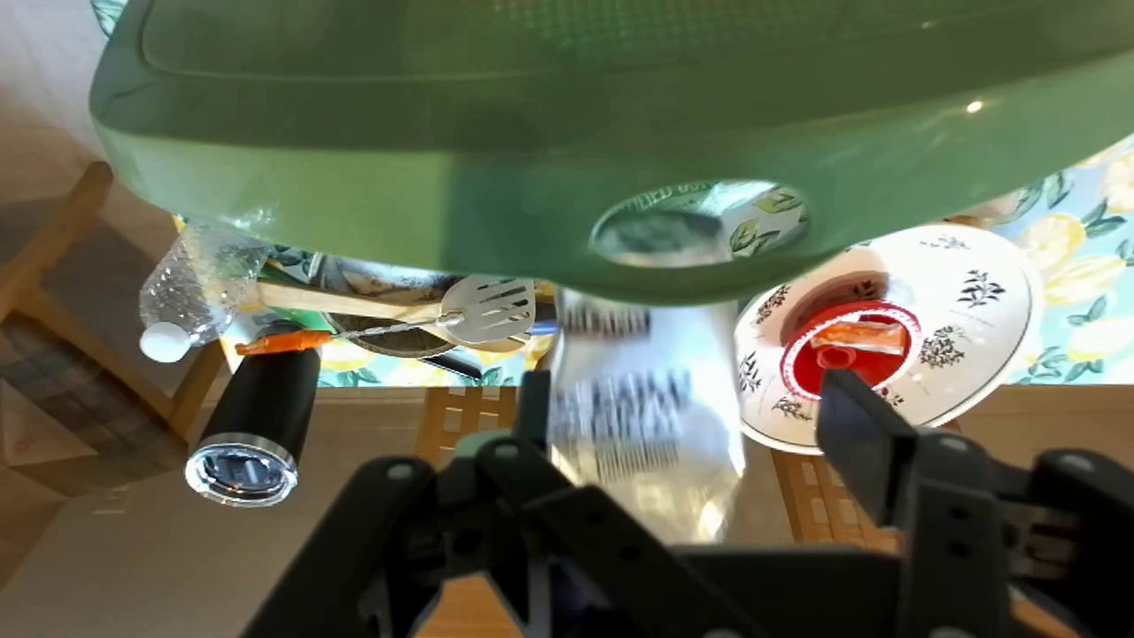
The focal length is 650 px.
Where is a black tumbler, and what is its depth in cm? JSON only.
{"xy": [267, 408], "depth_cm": 60.6}
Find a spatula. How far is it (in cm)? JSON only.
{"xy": [487, 309], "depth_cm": 60.5}
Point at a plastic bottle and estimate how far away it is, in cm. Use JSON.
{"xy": [208, 275], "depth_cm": 50.4}
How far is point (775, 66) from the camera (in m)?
0.124
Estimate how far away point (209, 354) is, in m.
1.480
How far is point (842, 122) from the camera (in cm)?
12.1
